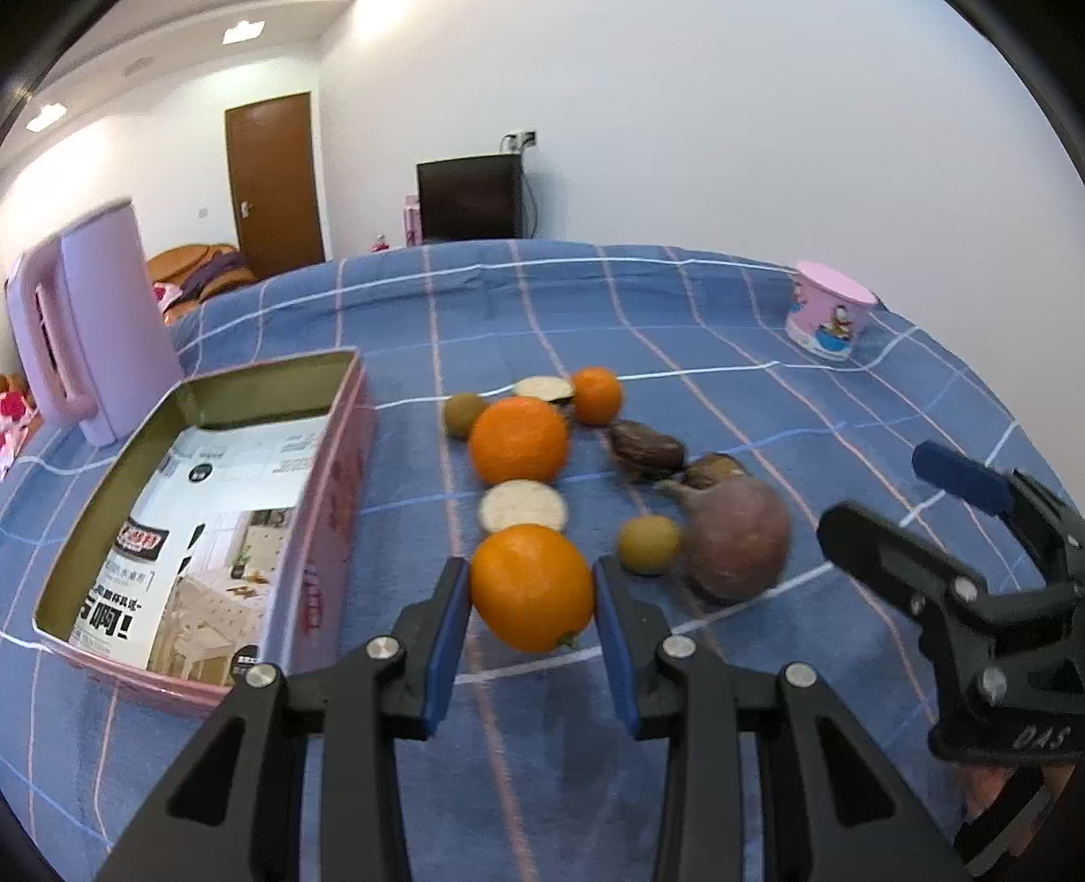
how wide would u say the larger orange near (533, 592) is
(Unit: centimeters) 3.3 centimeters
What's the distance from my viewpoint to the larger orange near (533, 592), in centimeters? 10.4 centimeters
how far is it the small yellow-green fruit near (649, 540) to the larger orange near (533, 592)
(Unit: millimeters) 67 millimeters
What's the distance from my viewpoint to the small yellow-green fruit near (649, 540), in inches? 6.0 inches
